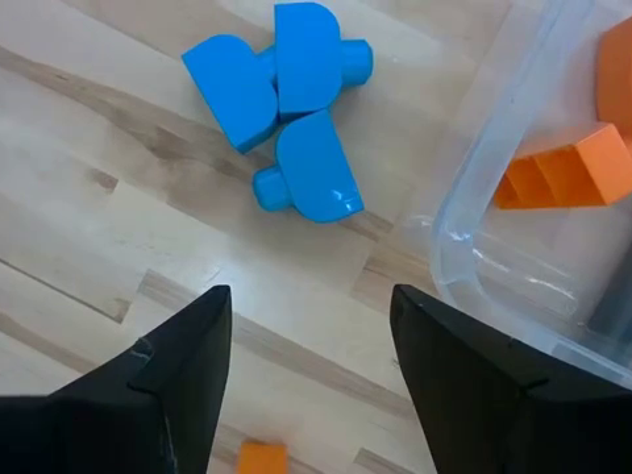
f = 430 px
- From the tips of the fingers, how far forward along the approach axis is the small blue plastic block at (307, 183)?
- 15.1 cm.
